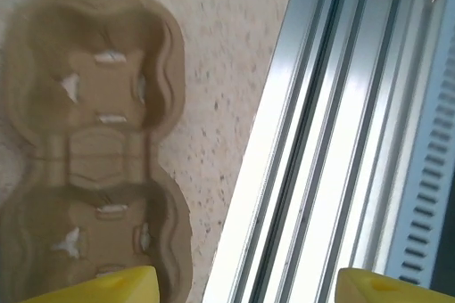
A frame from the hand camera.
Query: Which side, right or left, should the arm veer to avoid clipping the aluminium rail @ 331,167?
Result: Left.
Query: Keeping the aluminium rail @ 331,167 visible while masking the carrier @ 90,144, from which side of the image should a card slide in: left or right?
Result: Left.
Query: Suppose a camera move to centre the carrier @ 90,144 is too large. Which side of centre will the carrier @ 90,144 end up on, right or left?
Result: Right.
